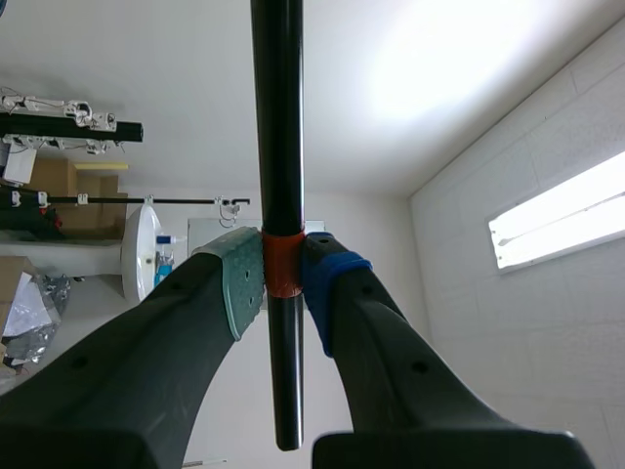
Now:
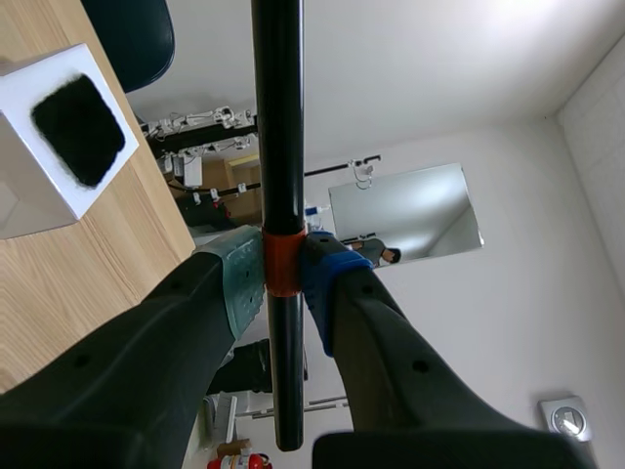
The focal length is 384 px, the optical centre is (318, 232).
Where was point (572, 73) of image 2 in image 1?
[427, 168]
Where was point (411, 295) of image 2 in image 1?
[254, 346]
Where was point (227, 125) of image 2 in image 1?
[80, 123]
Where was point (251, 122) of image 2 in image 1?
[112, 128]
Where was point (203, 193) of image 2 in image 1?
[27, 195]
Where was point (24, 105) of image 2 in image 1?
out of view
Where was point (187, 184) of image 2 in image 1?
[7, 177]
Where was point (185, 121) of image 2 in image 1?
[22, 102]
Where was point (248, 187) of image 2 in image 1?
[91, 199]
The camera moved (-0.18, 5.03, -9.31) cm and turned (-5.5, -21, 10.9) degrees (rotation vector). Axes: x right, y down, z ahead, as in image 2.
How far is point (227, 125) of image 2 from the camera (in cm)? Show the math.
Match in image 1: (80, 123)
Lens distortion: small
With the camera's turn undone = (80, 123) rotated by (5.5, 21, -10.9) degrees = (224, 130)
Shift in y = 130 - 125 = 5 px, too small to triangulate
Depth by eye ≈ 191.3 cm
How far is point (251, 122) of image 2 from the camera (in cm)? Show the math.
Match in image 1: (112, 128)
Lens distortion: small
With the camera's turn undone = (112, 128) rotated by (5.5, 21, -10.9) degrees = (249, 127)
Shift in y = 127 - 122 = 5 px, too small to triangulate
Depth by eye ≈ 191.4 cm
